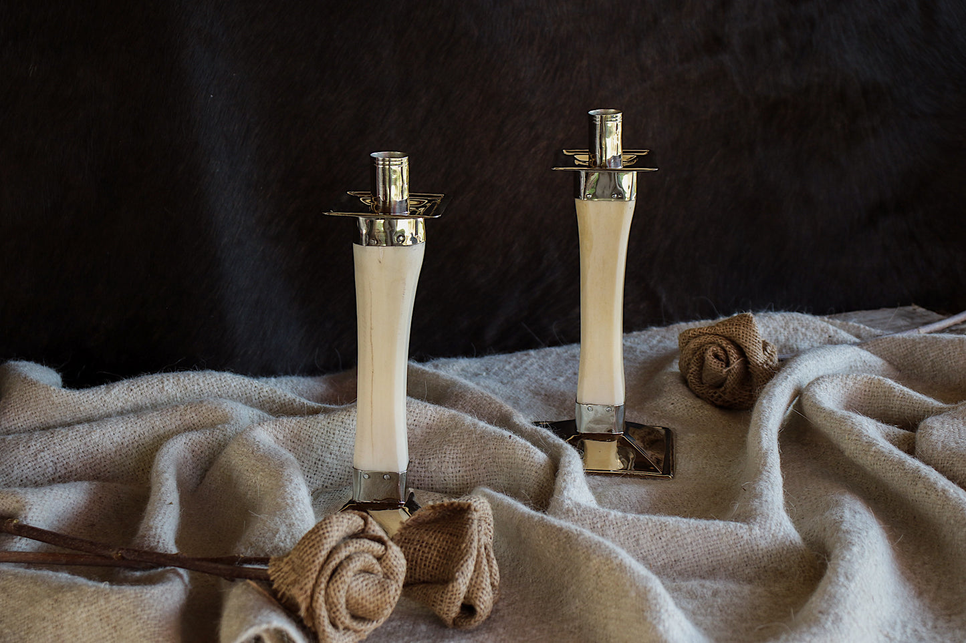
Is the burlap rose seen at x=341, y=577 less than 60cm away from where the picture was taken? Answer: No.
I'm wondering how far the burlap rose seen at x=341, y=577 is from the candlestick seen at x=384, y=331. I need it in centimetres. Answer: ~17.3cm.
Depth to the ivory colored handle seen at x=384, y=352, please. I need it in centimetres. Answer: ~92.9cm.
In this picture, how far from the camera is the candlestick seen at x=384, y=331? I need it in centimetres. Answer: ~92.3cm.
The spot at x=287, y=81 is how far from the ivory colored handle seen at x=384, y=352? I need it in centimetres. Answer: ~37.6cm.
